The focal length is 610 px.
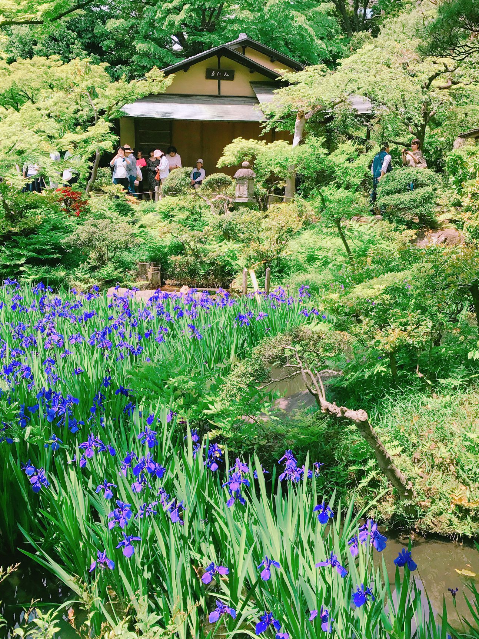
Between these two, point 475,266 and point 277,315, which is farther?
point 277,315

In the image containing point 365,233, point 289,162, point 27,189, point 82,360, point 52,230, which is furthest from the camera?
point 27,189

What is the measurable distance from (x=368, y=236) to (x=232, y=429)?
404 centimetres

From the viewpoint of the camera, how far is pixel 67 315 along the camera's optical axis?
5.01 m

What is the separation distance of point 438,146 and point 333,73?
5260mm

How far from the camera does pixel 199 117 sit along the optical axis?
17481 millimetres

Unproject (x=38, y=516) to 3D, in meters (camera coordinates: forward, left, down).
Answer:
(2.97, 0.97, 0.95)

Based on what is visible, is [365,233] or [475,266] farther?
[365,233]

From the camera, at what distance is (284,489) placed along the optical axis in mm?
3662

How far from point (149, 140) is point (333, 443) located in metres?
17.5

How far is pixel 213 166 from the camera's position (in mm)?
20471

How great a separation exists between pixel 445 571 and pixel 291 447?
1064 millimetres

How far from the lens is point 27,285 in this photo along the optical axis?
25.3 feet

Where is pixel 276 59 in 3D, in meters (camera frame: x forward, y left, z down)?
(19.19, -1.17, -8.23)

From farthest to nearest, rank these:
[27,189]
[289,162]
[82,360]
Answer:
[27,189]
[289,162]
[82,360]

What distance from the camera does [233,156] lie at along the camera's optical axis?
39.2ft

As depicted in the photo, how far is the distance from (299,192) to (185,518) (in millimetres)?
12188

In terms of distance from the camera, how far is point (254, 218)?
799 centimetres

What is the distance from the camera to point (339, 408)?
10.1ft

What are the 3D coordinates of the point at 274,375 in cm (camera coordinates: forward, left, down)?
(567, -32, 52)

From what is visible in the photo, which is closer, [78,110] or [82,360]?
[82,360]

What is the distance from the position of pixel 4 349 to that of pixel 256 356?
71.7 inches

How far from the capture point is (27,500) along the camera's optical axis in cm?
288
